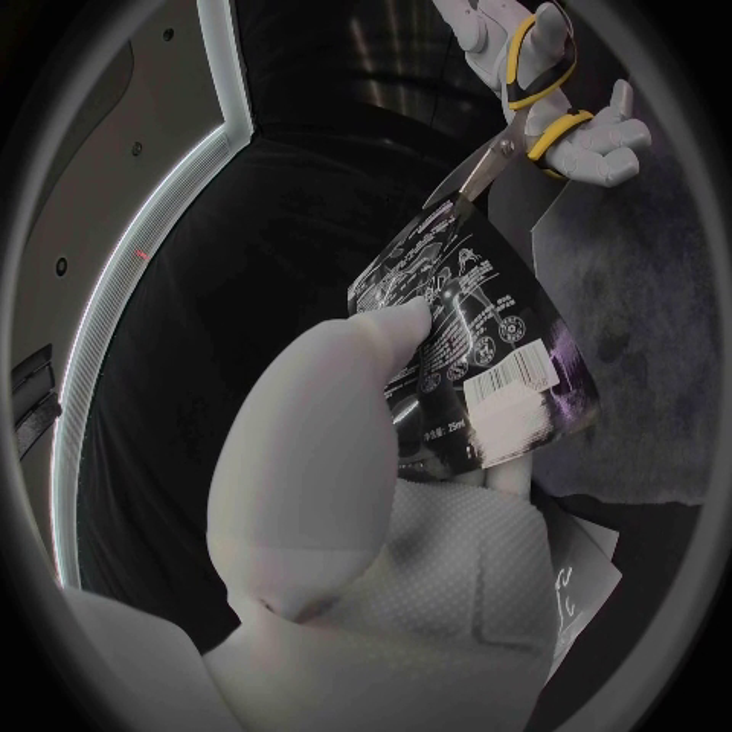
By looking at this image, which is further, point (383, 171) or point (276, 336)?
point (383, 171)

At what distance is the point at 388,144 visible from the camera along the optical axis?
3.076 feet

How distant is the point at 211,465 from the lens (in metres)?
0.57

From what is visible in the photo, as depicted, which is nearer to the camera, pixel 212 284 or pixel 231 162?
pixel 212 284

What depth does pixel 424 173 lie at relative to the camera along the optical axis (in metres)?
0.90

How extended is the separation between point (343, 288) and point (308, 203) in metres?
0.47

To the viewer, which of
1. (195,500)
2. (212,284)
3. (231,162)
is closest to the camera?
(195,500)

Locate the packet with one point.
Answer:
(464, 359)

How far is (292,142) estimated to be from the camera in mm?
1024

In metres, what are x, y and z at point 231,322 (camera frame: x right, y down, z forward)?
(-0.532, -0.140, 0.700)

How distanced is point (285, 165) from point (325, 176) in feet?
0.99

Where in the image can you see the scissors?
[517, 128]

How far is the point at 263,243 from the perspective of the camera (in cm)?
79.9

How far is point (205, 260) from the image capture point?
775 mm

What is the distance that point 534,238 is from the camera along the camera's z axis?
0.812 ft

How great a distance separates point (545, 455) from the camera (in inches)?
5.89

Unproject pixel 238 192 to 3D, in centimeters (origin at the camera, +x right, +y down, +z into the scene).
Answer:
(-74.2, -80.9, 89.8)

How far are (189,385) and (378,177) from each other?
1.17 metres

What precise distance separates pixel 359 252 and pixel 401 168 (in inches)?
21.34
